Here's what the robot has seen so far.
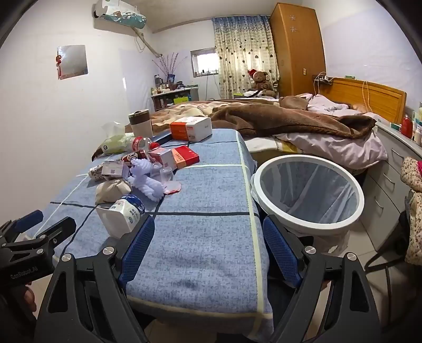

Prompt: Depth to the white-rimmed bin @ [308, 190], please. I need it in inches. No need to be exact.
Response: 15 inches

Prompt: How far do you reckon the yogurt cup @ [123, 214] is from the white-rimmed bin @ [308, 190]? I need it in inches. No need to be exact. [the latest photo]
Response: 17 inches

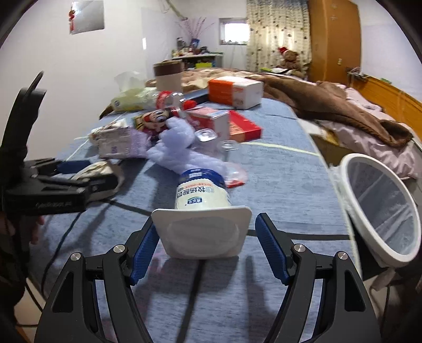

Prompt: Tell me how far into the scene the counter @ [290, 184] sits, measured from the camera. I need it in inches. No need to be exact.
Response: 7 inches

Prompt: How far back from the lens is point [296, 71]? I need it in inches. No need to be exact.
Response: 70 inches

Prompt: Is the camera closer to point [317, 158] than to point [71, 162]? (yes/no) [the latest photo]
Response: No

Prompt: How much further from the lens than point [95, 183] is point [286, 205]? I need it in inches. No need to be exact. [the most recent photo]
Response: 1 inch

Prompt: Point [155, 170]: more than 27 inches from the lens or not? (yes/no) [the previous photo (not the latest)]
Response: No

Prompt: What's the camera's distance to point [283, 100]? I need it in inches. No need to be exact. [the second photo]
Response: 24 inches

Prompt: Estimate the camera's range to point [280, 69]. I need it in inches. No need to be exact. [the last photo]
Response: 73 inches

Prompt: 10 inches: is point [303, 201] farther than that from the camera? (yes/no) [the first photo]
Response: Yes

